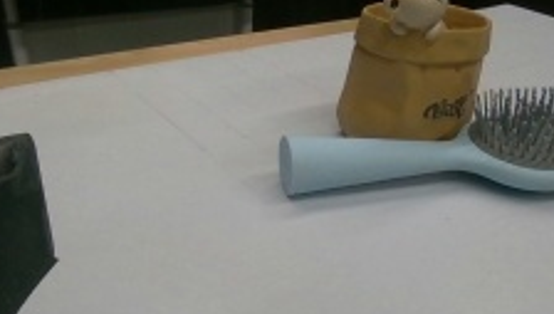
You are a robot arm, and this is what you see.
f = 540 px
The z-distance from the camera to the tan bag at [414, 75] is 0.292 m.
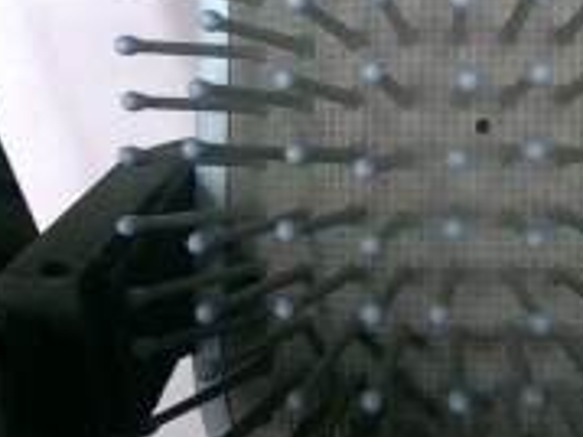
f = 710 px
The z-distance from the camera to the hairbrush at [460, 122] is 0.080 m.
